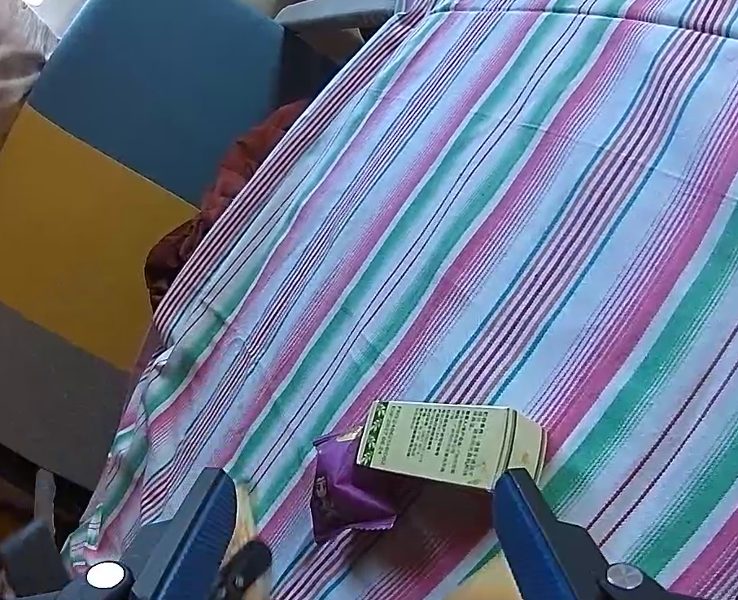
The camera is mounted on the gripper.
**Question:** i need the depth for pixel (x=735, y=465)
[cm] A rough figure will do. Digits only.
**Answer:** 12

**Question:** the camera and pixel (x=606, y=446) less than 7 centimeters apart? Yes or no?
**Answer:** no

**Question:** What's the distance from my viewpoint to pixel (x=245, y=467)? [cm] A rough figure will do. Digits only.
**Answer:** 32

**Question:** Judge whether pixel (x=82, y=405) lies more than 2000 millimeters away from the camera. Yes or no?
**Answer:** no

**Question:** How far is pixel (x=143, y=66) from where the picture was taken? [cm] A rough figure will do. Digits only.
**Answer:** 78

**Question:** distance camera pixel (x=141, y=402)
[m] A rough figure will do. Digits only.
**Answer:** 0.45

